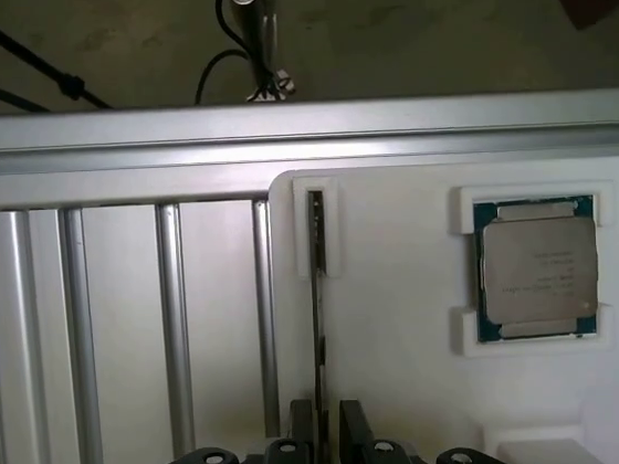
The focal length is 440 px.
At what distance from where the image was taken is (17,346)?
0.560 feet

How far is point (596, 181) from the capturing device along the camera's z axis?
0.551ft

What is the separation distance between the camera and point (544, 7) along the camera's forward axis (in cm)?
104.8

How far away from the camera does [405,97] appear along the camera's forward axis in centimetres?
17.8

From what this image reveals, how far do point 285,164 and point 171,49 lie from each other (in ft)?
3.195

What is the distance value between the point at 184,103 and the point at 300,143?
3.002ft

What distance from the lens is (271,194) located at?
169 mm

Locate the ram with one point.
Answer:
(317,301)

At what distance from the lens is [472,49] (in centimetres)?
103.1

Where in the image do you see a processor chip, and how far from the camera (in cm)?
(538, 270), 16.0 cm

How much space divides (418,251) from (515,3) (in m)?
1.115

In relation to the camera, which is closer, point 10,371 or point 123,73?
point 10,371

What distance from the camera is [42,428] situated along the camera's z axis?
0.171 metres

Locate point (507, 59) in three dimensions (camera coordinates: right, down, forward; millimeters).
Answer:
(460, -401, 1036)

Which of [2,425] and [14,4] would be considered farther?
[14,4]

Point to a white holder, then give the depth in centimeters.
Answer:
[406,346], 17.2 centimeters

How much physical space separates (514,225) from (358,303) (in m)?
0.064

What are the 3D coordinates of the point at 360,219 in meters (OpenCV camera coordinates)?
(0.020, -0.005, 0.171)

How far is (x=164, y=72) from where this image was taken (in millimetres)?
1007
